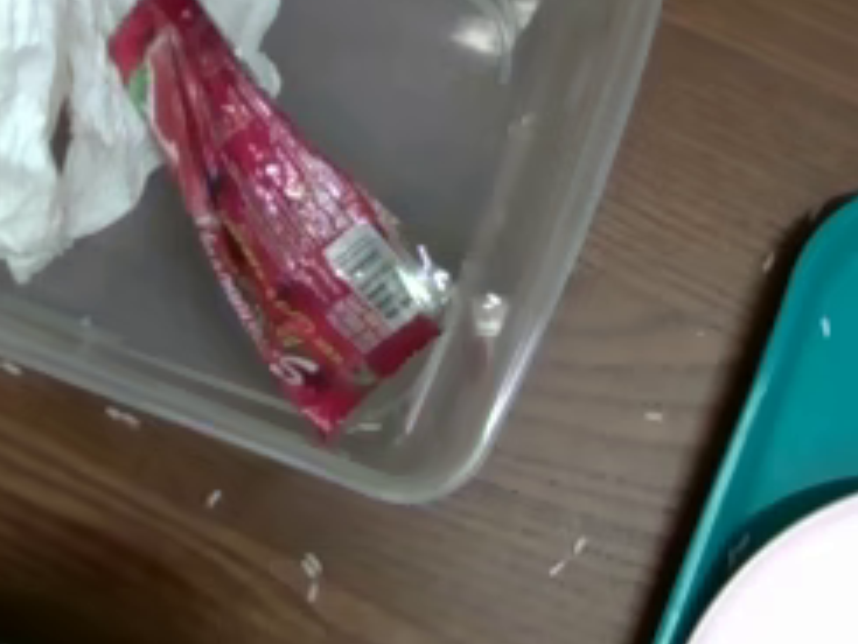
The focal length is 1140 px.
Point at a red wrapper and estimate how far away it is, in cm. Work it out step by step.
Position in the image: (337, 299)
Edges: (113, 36), (395, 371)
Apparent size = sqrt((395 - 113)**2 + (371 - 36)**2) = 438 px
Real size ~ 13.1 cm
Distance from the camera = focal length * real size / apparent size = 1140 * 13.1 / 438 = 34.1 cm
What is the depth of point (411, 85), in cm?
37.5
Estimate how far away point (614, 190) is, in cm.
37.2
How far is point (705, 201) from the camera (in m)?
0.37
